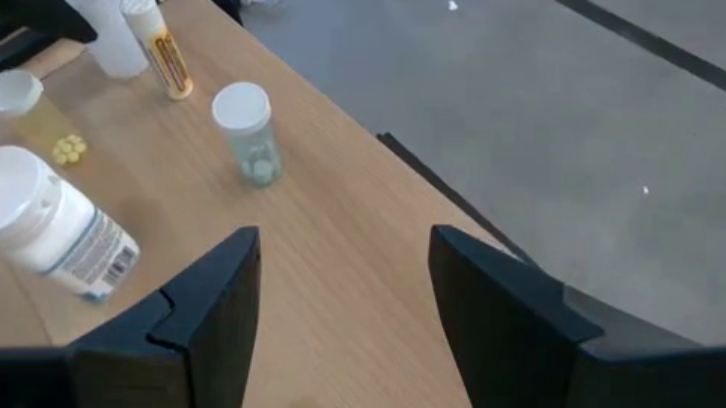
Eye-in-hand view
If you tore the picture into two strips with a vertical tear separating the big white jar at (33, 216) from the green-filled bottle at (247, 130), which strip would the big white jar at (33, 216) be on, the right or left strip?

Left.

Always grabbing the leftmost remaining item in view, which of the yellow-pill jar at (41, 118) or the green-filled bottle at (247, 130) gets picked second?

The green-filled bottle.

After turning this image 90 degrees to the right, is the yellow-pill jar at (41, 118) in the bottom or top half?

Top.

